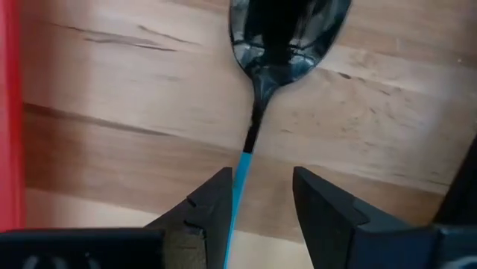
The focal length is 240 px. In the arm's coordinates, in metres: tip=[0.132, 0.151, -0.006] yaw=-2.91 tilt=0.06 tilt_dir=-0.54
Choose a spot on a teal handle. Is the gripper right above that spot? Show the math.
Teal handle: at (240, 175)
Where the gripper would land: (264, 161)
Error right in the picture ≈ -0.013 m
Error up in the picture ≈ -0.005 m
Picture right, in the arm's axes = (cos(yaw), sin(yaw)) = (cos(-2.91), sin(-2.91)) = (-0.973, -0.230)
Picture up, in the arm's axes = (-sin(yaw), cos(yaw)) = (0.230, -0.973)
Move = error right * picture right + error up * picture up = -0.013 * (-0.973, -0.230) + (-0.005) * (0.230, -0.973) = (0.011, 0.008) m
New position = tip + move = (0.132, 0.151) + (0.011, 0.008) = (0.143, 0.159) m
Length of the move = sqrt(0.011^2 + 0.008^2) = 0.014 m
Lined up (within 0.02 m)? 0.014 < 0.02, so yes
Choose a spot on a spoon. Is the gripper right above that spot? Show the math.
Spoon: at (287, 33)
Where the gripper would land: (264, 161)
Error right in the picture ≈ 0.007 m
Error up in the picture ≈ 0.060 m
Picture right, in the arm's axes = (cos(yaw), sin(yaw)) = (cos(-2.91), sin(-2.91)) = (-0.973, -0.230)
Picture up, in the arm's axes = (-sin(yaw), cos(yaw)) = (0.230, -0.973)
Move = error right * picture right + error up * picture up = 0.007 * (-0.973, -0.230) + 0.060 * (0.230, -0.973) = (0.007, -0.060) m
New position = tip + move = (0.132, 0.151) + (0.007, -0.060) = (0.139, 0.091) m
Length of the move = sqrt(0.007^2 + (-0.060)^2) = 0.060 m
Lined up (within 0.02 m)? 0.060 >= 0.02, so no
